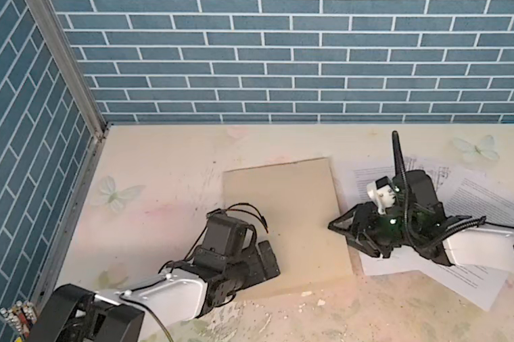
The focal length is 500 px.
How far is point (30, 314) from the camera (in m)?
0.75
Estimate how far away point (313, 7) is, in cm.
102.8
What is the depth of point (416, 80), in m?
1.18
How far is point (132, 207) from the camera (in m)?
1.08
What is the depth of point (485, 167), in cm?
117.3
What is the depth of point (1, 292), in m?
0.90
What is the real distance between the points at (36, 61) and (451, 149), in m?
0.94
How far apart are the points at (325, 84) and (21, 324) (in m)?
0.77
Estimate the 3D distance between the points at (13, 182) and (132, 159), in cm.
29.0
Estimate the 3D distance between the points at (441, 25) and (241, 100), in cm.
50.5
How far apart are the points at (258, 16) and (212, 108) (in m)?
0.29
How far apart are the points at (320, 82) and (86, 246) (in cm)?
62.8
